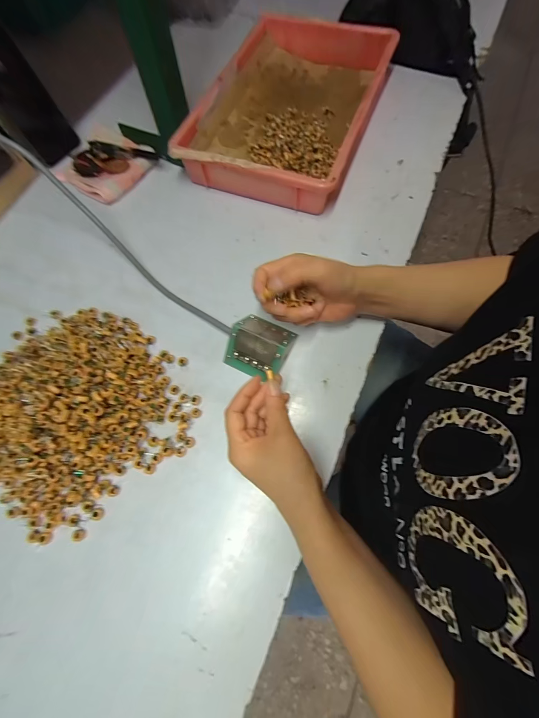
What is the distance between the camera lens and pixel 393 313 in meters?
0.354

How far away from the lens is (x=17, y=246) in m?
0.450

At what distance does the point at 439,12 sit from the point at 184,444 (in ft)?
2.518

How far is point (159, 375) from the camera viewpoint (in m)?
0.367

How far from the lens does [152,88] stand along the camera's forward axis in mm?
414

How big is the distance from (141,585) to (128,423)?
6.29 inches

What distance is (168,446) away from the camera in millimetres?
335

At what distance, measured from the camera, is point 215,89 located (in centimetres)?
46.7

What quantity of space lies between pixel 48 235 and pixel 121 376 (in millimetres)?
289

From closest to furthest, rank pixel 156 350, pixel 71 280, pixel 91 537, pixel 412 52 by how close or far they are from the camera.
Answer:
pixel 91 537
pixel 156 350
pixel 71 280
pixel 412 52

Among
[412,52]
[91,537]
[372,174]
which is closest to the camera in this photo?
[91,537]

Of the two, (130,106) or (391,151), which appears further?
(130,106)

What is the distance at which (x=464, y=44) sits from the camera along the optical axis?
1.679 feet

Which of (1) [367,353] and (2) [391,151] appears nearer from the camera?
(1) [367,353]

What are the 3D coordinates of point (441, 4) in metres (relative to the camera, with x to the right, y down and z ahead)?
(0.274, -0.565, 0.480)

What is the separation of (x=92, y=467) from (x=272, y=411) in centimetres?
21.1

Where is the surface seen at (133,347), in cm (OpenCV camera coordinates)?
(-17.0, -1.5, 37.8)

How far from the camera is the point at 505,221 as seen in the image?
1358mm

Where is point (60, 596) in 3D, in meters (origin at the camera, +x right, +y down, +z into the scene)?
(-0.206, 0.234, 0.296)

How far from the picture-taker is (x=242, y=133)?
0.499 meters

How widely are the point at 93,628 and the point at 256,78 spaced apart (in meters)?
0.799

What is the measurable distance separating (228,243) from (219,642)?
1.515 ft

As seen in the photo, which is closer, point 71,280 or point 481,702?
point 481,702
